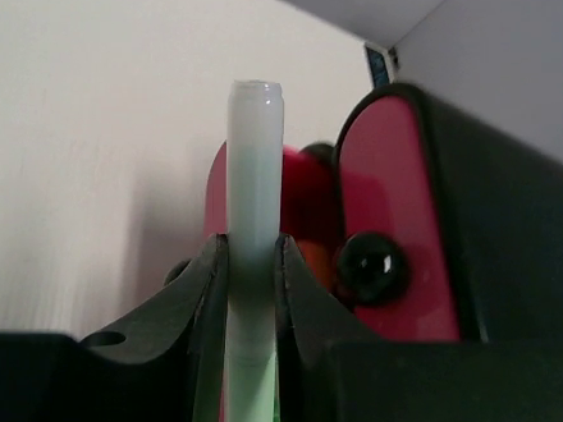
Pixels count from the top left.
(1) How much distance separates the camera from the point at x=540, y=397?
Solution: about 3.2 cm
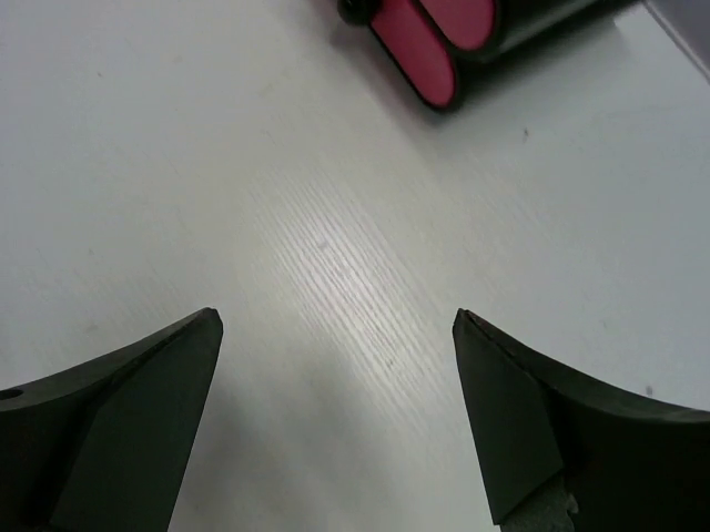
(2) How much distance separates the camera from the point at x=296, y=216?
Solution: about 29.5 cm
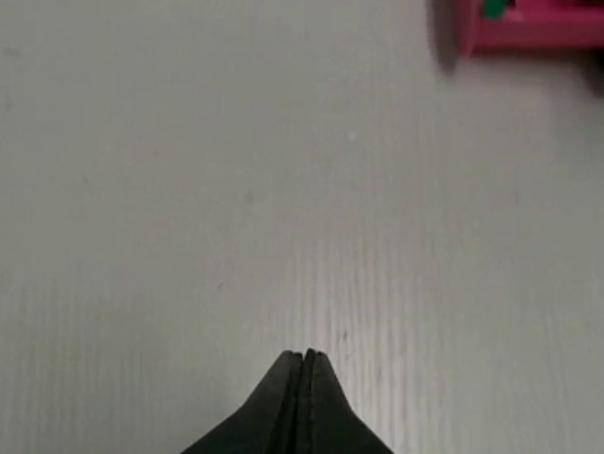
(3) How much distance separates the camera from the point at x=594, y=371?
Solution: about 26.3 cm
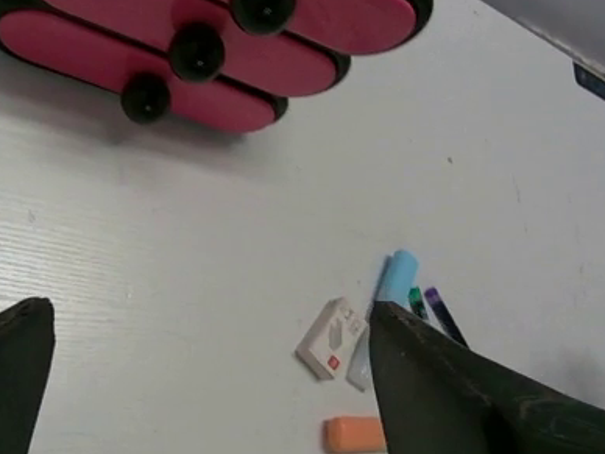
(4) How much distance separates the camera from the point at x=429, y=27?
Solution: about 64.7 cm
